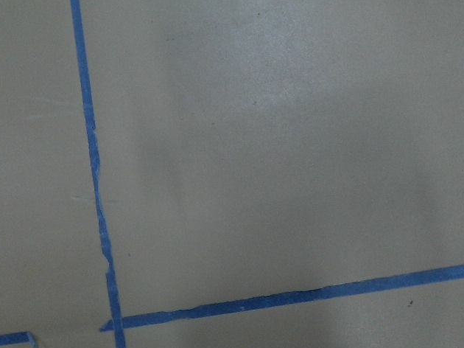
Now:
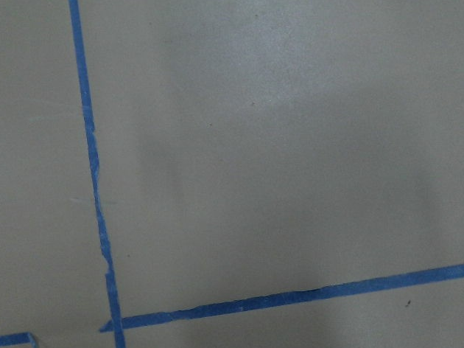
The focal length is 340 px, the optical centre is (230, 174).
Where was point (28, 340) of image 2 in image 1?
[27, 339]
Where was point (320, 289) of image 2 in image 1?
[322, 289]
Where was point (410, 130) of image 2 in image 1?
[413, 129]
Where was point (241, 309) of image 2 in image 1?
[243, 308]
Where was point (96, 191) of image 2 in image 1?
[96, 189]
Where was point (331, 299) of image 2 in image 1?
[333, 299]
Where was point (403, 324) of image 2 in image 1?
[405, 324]
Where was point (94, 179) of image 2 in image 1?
[95, 178]
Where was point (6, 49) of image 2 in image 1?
[6, 47]
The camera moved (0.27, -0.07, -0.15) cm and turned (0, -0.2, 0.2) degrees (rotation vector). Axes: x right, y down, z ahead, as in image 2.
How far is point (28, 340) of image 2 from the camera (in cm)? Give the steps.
In image 1: (27, 339)
Lens distortion: small
Corrected for the turn = (27, 339) rotated by (0, 0.2, -0.2) degrees = (29, 339)
Shift in x = 29 - 28 = 1 px, too small to triangulate
Estimated depth ~ 32.2 cm
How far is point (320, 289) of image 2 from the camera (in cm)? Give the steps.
In image 1: (322, 289)
Lens distortion: small
Corrected for the turn = (322, 289) rotated by (0, 0.2, -0.2) degrees = (324, 289)
Shift in x = 324 - 320 = 4 px, too small to triangulate
Estimated depth ~ 28.1 cm
